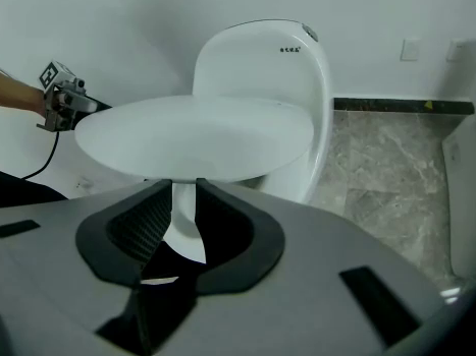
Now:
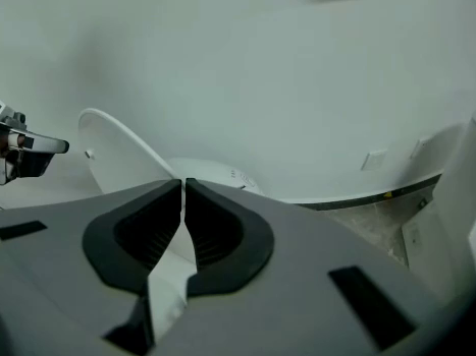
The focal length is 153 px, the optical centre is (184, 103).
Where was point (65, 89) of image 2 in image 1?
[124, 8]
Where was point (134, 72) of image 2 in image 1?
out of view
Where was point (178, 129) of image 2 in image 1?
[236, 16]
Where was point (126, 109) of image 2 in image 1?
[186, 9]
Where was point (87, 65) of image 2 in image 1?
out of view
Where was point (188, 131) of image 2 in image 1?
[244, 17]
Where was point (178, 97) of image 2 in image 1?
out of view
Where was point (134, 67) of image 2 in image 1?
out of view
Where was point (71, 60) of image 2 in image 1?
out of view
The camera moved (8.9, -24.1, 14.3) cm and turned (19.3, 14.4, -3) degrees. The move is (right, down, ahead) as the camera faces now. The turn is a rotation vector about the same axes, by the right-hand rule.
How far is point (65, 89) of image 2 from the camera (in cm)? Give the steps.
Same point in image 1: (124, 8)
Lens distortion: too large to triangulate
Estimated depth ~ 71.3 cm
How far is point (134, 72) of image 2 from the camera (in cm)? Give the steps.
Same point in image 1: out of view, so can't triangulate
Estimated depth ~ 50.9 cm
